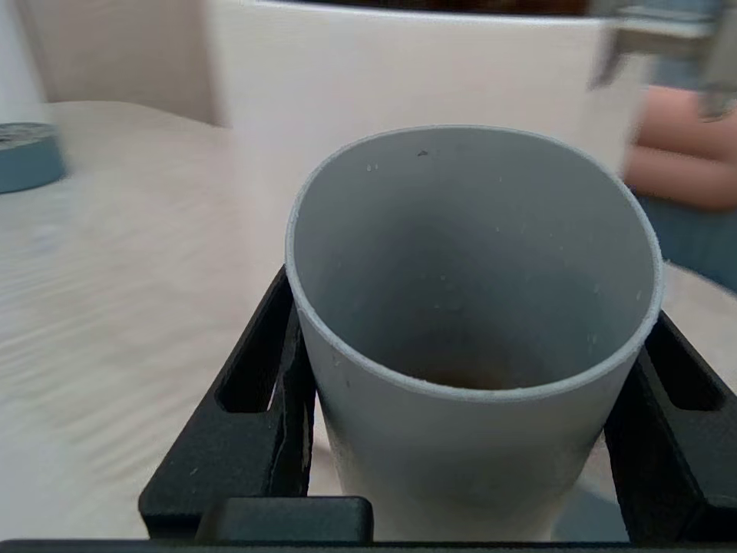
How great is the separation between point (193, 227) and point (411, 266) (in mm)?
482

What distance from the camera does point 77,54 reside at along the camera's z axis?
1.031 m

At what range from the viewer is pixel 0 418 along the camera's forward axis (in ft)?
1.107

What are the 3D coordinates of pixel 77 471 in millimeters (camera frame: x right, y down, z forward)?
(-168, 113, 300)

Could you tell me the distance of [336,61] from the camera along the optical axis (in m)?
0.178

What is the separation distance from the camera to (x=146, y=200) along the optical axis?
0.636 m

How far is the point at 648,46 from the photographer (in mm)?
179

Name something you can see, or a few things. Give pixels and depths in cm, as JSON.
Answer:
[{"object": "cup", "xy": [471, 322], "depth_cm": 15.4}]

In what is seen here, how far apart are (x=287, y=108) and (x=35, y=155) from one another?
595 millimetres

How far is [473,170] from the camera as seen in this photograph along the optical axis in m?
0.124

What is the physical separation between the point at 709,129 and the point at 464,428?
1.185 meters

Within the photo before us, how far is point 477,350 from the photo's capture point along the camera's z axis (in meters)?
0.160

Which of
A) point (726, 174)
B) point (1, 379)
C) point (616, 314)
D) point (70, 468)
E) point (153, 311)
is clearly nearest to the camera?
point (616, 314)

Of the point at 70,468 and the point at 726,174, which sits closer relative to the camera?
the point at 70,468

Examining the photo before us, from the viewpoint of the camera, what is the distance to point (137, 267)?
0.500 meters

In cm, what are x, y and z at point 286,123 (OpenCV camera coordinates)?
(-3.2, -6.0, 20.3)

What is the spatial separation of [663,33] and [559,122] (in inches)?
1.87

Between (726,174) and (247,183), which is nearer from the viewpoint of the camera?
(247,183)
